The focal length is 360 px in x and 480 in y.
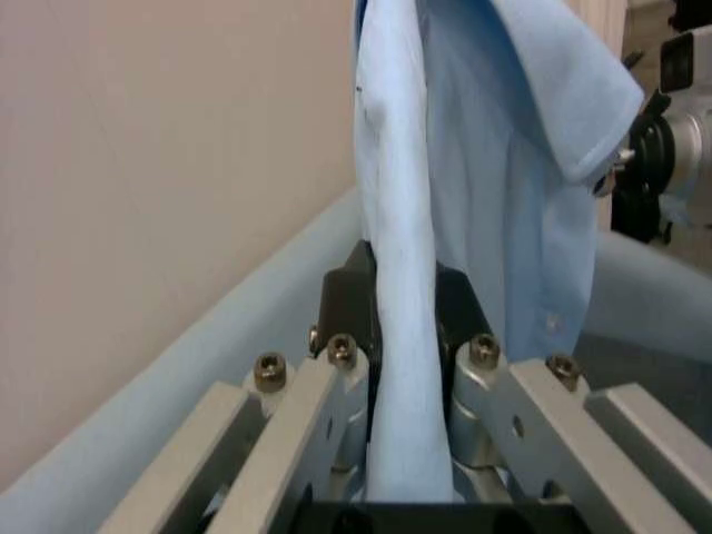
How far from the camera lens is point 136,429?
498 mm

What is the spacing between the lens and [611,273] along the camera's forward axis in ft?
2.381

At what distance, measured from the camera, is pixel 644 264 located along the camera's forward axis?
705mm

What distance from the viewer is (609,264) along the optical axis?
2.386 feet

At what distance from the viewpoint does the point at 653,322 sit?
0.703m

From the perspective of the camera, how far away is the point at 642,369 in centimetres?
69.2

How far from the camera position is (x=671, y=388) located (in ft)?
2.138

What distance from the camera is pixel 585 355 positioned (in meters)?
0.748

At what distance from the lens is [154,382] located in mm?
528

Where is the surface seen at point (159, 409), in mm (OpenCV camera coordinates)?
(-279, 152, 519)

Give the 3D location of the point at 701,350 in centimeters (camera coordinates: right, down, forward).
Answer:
(65.7, 11.5, 67.4)
